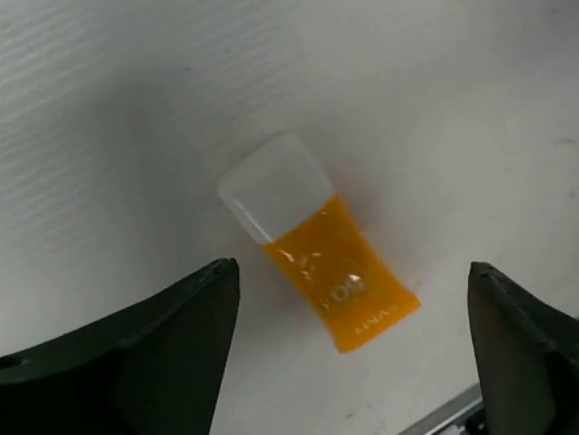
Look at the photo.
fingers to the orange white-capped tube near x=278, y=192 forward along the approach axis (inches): 1.8
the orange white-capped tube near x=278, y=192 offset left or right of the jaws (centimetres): left 2.9
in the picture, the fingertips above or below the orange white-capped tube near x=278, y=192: below
